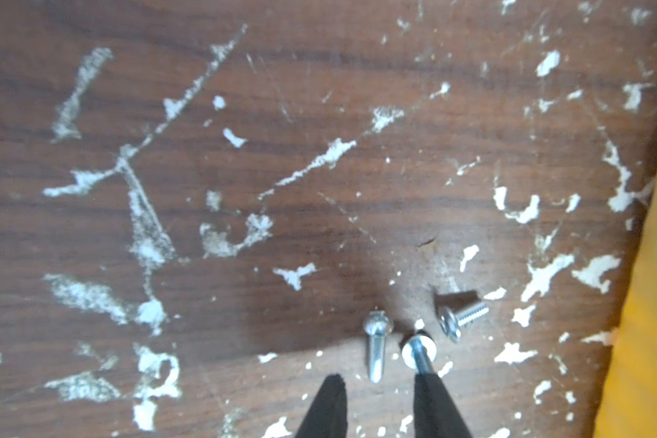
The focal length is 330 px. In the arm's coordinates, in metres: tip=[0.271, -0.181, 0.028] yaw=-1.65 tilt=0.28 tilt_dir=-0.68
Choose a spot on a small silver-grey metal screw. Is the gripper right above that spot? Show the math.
Small silver-grey metal screw: pixel (377, 324)
Spot straight below the gripper: (368, 356)
Error right in the image ~ 0.002 m
Error up in the image ~ 0.011 m
Image right, in the arm's axes = (cos(yaw), sin(yaw)) = (cos(-1.65), sin(-1.65)) = (-0.079, -0.997)
Image up, in the arm's axes = (-sin(yaw), cos(yaw)) = (0.997, -0.079)
Move = error right * image right + error up * image up = 0.002 * (-0.079, -0.997) + 0.011 * (0.997, -0.079) = (0.011, -0.003) m
New position = tip + move = (0.271, -0.181) + (0.011, -0.003) = (0.282, -0.184) m
Distance to move = sqrt(0.011**2 + (-0.003)**2) = 0.011 m
Lined up (within 0.02 m)? 0.011 < 0.02, so yes
